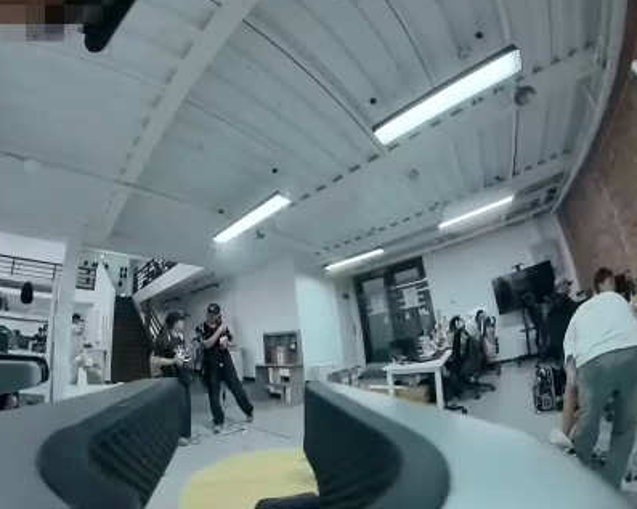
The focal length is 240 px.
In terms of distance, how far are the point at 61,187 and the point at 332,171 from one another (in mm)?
3283

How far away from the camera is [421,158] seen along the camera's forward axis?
9.000ft

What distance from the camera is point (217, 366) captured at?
2920 millimetres

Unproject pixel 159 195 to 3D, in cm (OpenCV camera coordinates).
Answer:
(-180.0, -72.8, 235.5)

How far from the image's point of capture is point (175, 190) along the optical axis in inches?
98.24

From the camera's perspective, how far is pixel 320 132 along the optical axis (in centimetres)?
225.8

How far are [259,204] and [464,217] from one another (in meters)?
3.27

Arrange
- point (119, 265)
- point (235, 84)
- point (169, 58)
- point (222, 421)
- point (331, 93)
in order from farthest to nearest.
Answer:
1. point (119, 265)
2. point (222, 421)
3. point (331, 93)
4. point (235, 84)
5. point (169, 58)

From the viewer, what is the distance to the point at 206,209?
9.855 ft

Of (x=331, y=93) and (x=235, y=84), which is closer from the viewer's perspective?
(x=235, y=84)

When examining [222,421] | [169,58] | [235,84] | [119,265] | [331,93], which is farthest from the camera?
[119,265]

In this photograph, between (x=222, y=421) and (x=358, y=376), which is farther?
(x=358, y=376)

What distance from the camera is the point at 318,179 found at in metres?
2.97

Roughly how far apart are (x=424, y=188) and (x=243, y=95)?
9.584ft

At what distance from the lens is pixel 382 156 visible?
9.058 feet

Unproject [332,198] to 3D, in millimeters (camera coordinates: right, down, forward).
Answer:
(199, -723, 3187)

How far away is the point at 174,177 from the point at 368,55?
219.8 centimetres

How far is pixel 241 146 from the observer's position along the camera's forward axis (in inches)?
85.76

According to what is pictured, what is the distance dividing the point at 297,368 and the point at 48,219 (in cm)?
490.9

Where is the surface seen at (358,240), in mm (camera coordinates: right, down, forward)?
(834, -298, 5205)

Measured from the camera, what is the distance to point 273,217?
11.956 feet

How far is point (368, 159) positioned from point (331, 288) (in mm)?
3672

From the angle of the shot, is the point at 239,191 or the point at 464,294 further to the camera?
the point at 464,294
